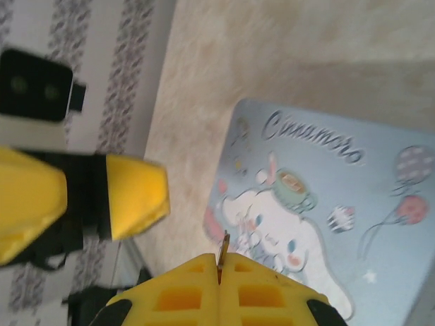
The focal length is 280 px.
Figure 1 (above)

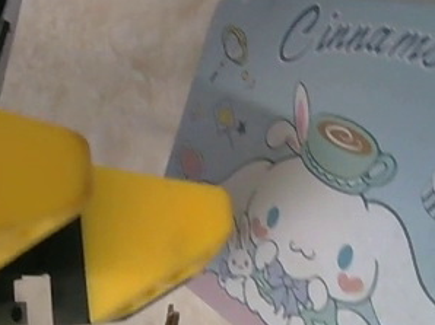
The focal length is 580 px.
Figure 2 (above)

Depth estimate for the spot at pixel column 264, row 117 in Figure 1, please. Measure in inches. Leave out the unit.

8

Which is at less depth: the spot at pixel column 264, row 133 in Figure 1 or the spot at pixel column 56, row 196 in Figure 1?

spot at pixel column 56, row 196 in Figure 1

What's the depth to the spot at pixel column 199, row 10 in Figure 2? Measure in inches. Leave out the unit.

15

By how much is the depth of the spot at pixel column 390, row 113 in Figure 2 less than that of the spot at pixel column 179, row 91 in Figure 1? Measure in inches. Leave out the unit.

15

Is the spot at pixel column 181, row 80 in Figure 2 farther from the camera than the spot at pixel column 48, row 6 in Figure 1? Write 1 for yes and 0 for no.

0

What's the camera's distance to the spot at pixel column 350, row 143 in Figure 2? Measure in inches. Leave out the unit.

8

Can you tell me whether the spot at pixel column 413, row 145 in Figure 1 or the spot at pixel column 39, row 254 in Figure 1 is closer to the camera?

spot at pixel column 413, row 145 in Figure 1

